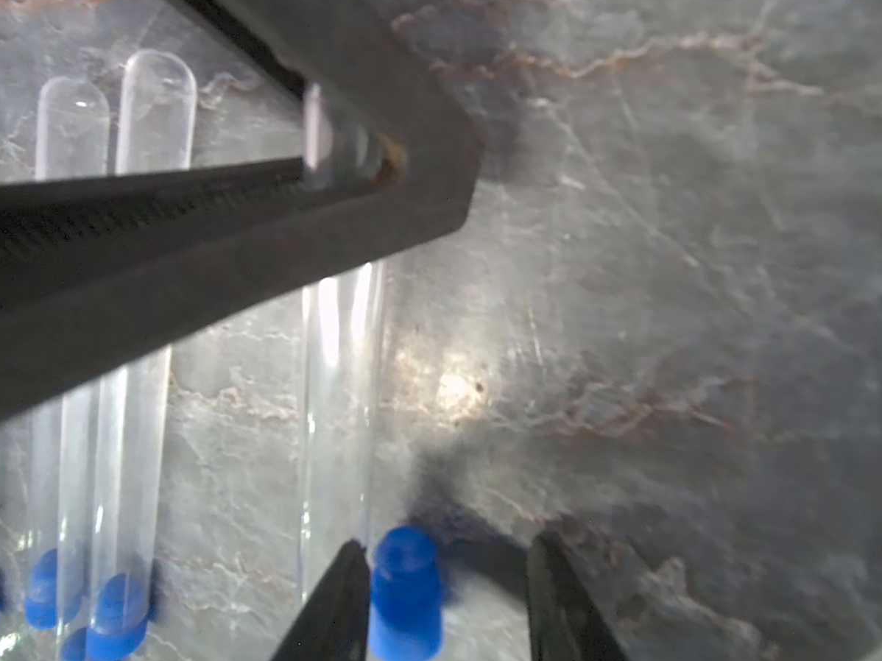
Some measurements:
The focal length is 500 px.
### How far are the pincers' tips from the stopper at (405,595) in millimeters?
11

